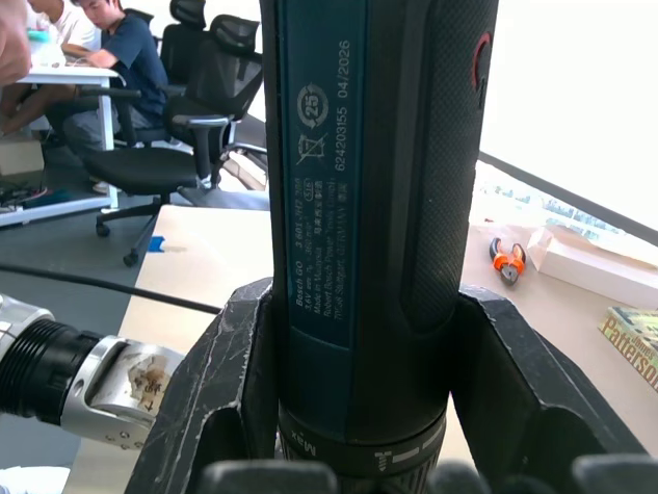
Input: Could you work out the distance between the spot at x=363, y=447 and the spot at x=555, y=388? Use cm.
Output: 3.6
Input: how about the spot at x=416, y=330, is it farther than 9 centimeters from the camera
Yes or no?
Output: no
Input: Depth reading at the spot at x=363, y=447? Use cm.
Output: 7.7
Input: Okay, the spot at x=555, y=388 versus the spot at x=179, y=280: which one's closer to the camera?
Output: spot at x=555, y=388
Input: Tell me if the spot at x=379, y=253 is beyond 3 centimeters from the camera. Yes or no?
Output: yes
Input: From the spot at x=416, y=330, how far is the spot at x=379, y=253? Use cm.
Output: 1.6
